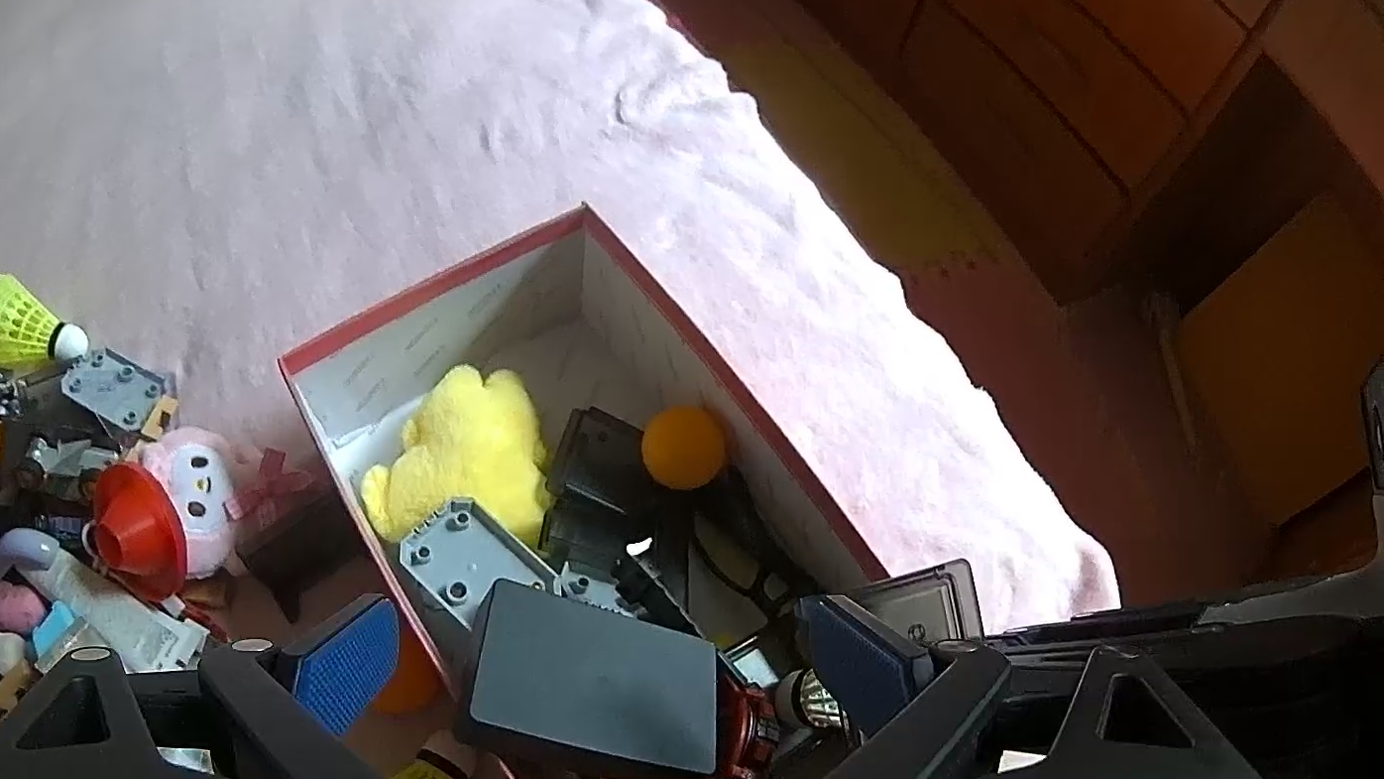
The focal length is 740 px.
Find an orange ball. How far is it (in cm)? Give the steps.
Position in the image: (683, 446)
Edges: (639, 448), (728, 448)
Apparent size = 728 - 639 = 89 px
True size ≈ 4.2 cm
Distance from the camera = focal length × true size / apparent size = 740 × 4.2 / 89 = 34.9 cm
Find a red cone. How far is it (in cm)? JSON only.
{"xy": [141, 528], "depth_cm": 29.1}
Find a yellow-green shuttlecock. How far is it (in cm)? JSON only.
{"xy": [22, 326], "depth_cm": 36.2}
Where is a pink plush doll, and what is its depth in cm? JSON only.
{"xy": [195, 488], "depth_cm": 31.2}
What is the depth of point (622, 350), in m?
0.406
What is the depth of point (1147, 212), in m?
0.856
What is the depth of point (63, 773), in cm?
5.7
